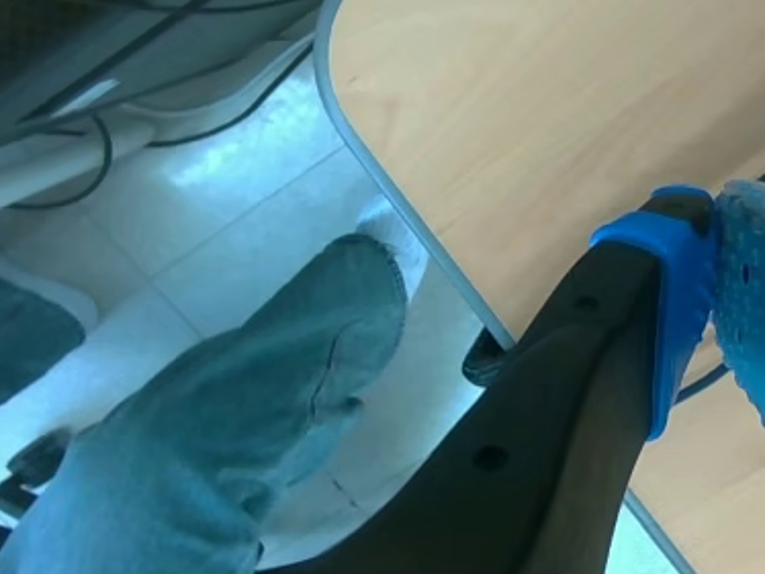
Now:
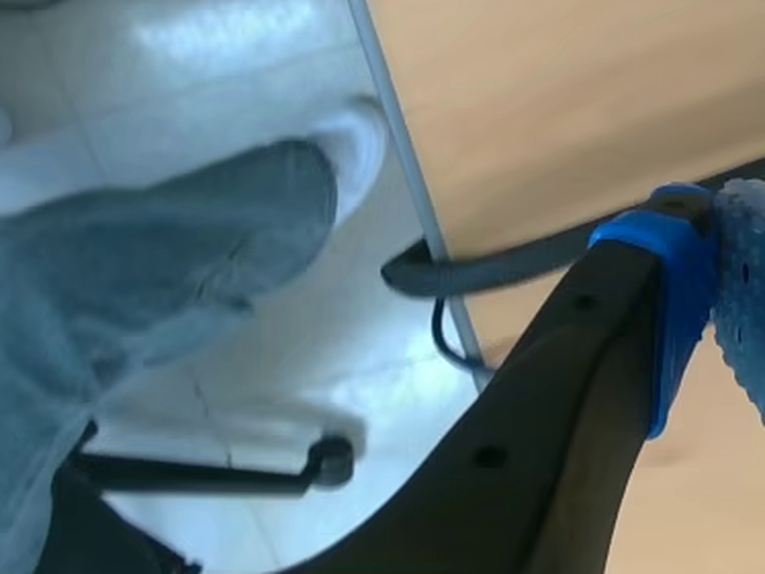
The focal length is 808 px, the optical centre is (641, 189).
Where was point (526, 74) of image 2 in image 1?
[531, 165]
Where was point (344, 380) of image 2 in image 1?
hidden
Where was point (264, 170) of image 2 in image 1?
[330, 276]
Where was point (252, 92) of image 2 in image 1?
[294, 204]
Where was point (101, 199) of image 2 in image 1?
[199, 358]
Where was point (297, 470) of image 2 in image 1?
hidden
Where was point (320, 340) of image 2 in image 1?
[431, 406]
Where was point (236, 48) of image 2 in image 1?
[265, 168]
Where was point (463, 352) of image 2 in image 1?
hidden
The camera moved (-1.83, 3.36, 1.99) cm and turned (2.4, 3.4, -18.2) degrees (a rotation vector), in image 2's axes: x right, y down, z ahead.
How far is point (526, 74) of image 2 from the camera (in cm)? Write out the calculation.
In image 1: (531, 165)
Lens distortion: small
Corrected for the turn = (531, 165) rotated by (-2.4, -3.4, 18.2) degrees = (490, 157)
Parallax in y = 157 - 74 = 83 px
Pixels from centre = 157 - 189 = -32 px
Depth = (focal length · move down - pixels from centre · move ahead) / parallax = (808 · 3.36 - (-32) · 1.99) / 83 = (2714.88 - (-63.68)) / 83 = 2778.56 / 83 = 33.5 cm
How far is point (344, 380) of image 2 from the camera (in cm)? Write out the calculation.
In image 1: hidden, so can't triangulate
Depth by eye ≈ 118.9 cm
